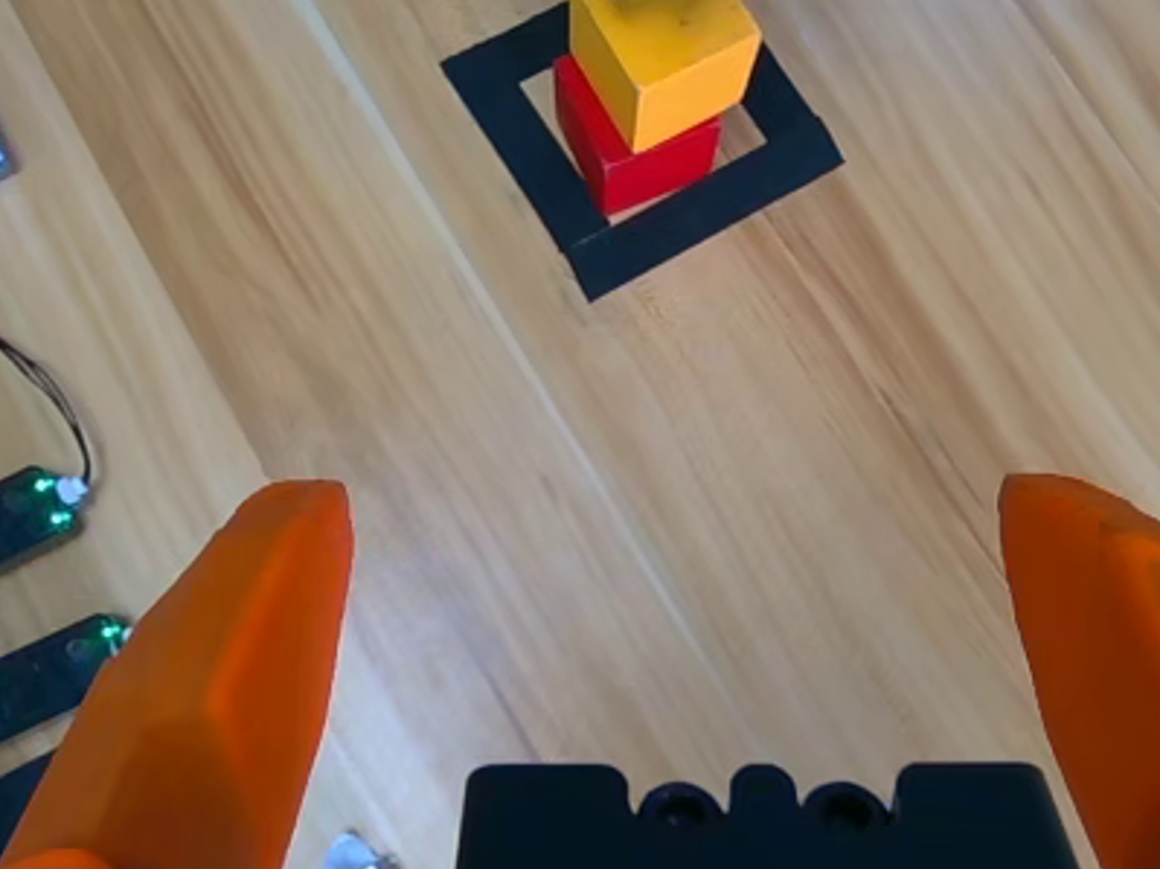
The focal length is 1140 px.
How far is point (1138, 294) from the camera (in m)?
0.389
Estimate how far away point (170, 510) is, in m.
0.364
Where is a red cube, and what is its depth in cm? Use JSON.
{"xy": [623, 181], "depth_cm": 36.7}
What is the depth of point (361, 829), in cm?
34.8
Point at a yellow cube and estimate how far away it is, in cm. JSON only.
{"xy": [670, 53], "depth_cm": 31.3}
